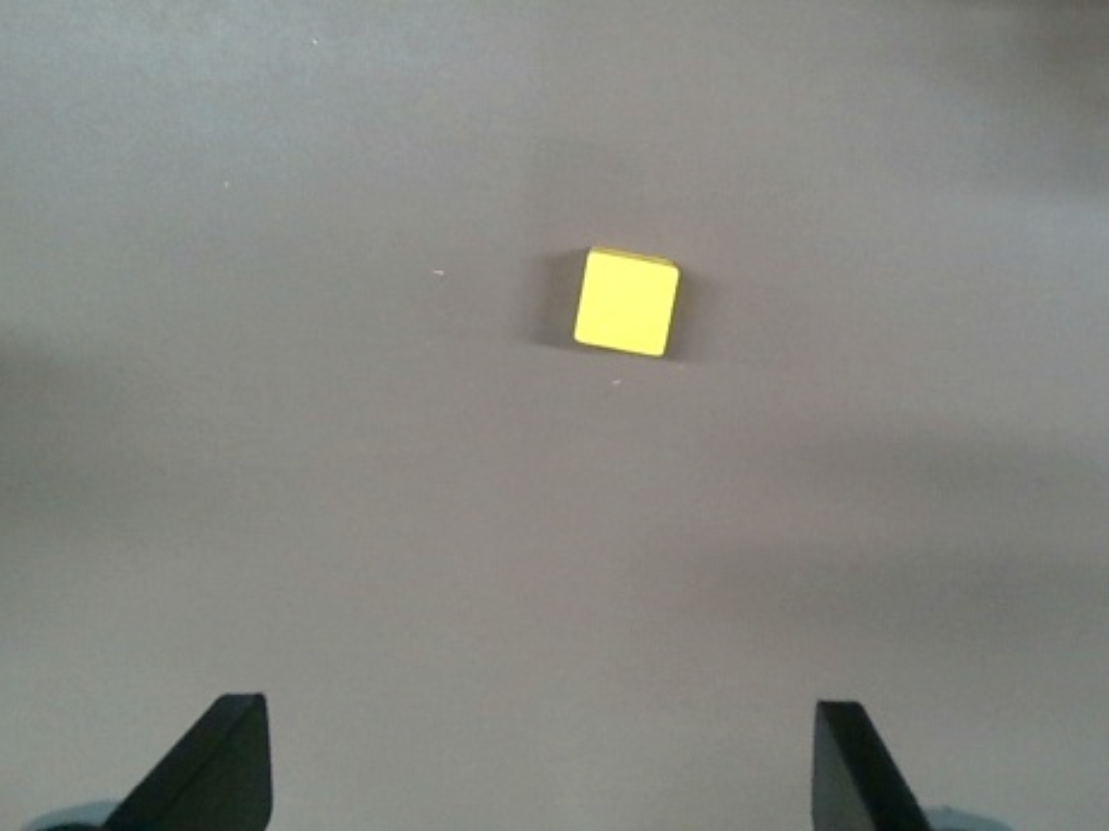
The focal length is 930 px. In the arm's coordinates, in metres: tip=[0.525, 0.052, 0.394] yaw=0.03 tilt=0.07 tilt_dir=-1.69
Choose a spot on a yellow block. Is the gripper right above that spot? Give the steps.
Yellow block: at (631, 288)
Where the gripper would land: (593, 366)
Error right in the picture ≈ 0.022 m
Error up in the picture ≈ 0.050 m
Picture right, in the arm's axes = (cos(yaw), sin(yaw)) = (cos(0.03), sin(0.03)) = (1.000, 0.030)
Picture up, in the arm's axes = (-sin(yaw), cos(yaw)) = (-0.030, 1.000)
Move = error right · picture right + error up · picture up = 0.022 · (1.000, 0.030) + 0.050 · (-0.030, 1.000) = (0.020, 0.051) m
Goal = tip + move = (0.525, 0.052) + (0.020, 0.051) = (0.545, 0.103) m
Distance to move = √(0.020² + 0.051²) = 0.055 m
Lined up (within 0.02 m)? 0.055 ≥ 0.02, so no
